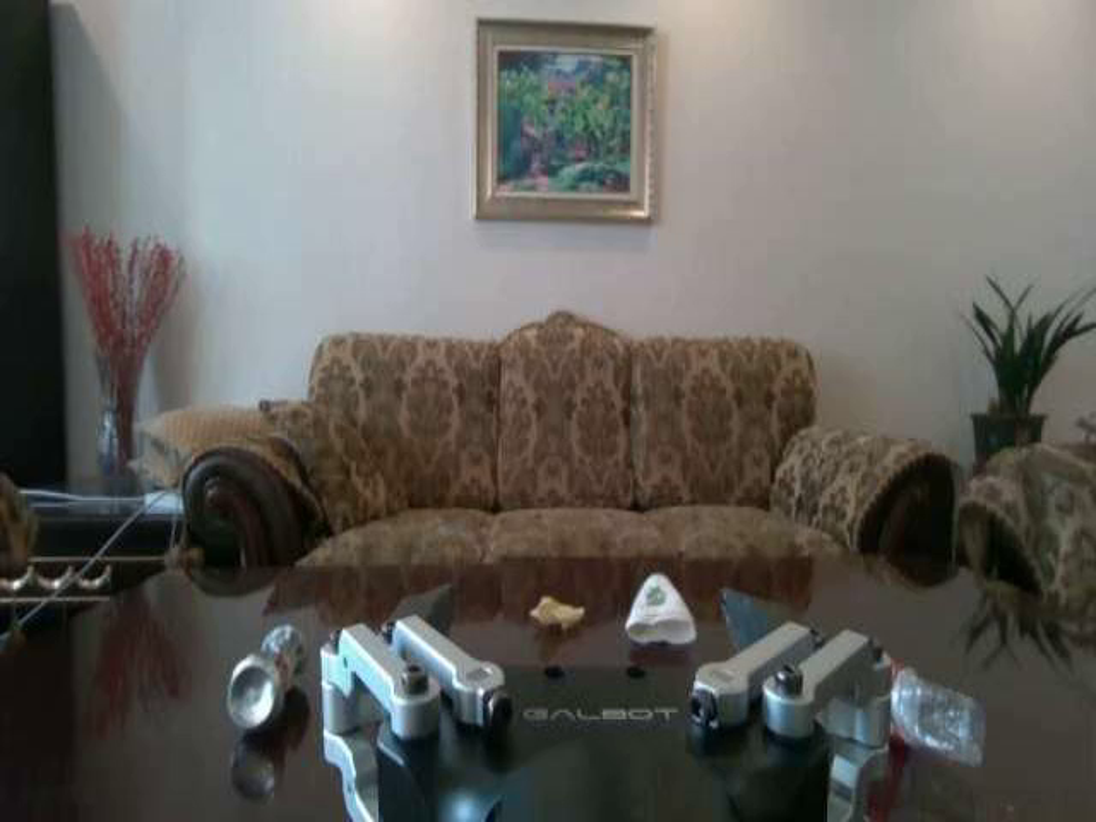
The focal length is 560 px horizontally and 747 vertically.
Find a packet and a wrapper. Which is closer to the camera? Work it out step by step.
Packet: at (660, 610), depth ≈ 84.3 cm
Wrapper: at (932, 709), depth ≈ 57.0 cm
Compare the depths: 57.0 < 84.3
Closer: wrapper
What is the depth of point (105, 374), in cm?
227.3
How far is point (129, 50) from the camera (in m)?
2.463
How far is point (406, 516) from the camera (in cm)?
194.7
